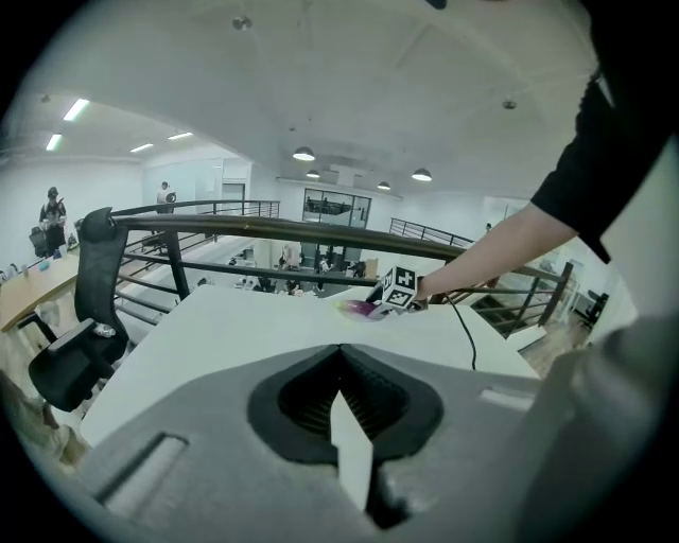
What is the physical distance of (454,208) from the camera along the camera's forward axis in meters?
3.917

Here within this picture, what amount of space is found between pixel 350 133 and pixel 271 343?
459.1cm

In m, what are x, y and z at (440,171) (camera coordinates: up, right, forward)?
(2.965, 3.017, 3.878)

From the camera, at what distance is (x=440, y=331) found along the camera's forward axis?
0.482m

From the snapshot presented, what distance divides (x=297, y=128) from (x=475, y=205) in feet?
16.127

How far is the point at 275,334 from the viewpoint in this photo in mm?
385

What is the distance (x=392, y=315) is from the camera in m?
0.530

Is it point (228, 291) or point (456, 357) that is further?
point (228, 291)

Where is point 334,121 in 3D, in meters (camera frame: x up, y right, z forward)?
(3.315, -0.115, 2.801)

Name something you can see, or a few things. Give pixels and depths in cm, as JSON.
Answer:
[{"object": "eggplant", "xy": [359, 309], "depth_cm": 52.8}]

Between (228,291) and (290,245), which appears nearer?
(228,291)

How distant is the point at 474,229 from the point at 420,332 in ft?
14.889

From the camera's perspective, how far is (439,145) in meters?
2.984

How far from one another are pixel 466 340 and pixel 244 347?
673 mm

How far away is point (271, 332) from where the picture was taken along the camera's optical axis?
15.31 inches

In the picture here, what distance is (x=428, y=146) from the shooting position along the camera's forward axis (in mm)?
3189

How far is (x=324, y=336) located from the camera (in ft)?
1.330

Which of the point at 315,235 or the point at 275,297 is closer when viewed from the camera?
the point at 275,297
